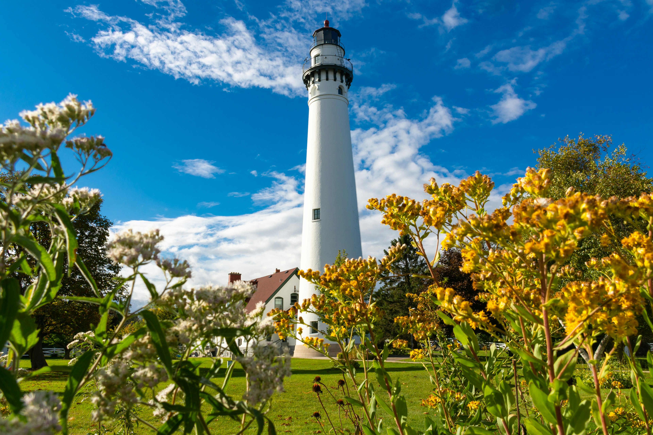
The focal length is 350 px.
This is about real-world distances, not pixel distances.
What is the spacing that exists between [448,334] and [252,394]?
18938mm

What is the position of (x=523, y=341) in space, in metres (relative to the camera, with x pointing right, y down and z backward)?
(1.25, 0.79, -2.21)

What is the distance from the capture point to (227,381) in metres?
1.14

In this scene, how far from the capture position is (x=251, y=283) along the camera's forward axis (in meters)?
1.33

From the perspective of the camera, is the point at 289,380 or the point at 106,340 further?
the point at 289,380

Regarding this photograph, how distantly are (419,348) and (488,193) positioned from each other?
2.92 meters

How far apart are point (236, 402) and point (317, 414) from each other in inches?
125

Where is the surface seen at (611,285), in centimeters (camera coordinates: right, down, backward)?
(112, 27, -137)

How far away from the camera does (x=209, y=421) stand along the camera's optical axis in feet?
3.33

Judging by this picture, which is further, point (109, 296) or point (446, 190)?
point (446, 190)

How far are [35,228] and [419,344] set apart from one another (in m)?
18.6

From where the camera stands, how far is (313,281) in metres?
2.77

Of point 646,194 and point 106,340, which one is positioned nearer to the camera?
point 106,340

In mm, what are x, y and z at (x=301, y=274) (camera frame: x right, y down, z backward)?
(-194, 438, -2658)

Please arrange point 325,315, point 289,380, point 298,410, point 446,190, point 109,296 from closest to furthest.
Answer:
point 109,296 → point 446,190 → point 325,315 → point 298,410 → point 289,380

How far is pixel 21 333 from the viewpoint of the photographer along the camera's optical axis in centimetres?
90

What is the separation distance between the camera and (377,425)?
2.54 metres

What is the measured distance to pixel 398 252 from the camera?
276cm

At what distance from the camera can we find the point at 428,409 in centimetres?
685

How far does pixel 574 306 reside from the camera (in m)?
1.35

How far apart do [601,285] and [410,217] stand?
1150 mm

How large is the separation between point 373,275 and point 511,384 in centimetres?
242

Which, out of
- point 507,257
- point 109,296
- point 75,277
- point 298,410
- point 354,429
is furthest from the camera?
point 75,277
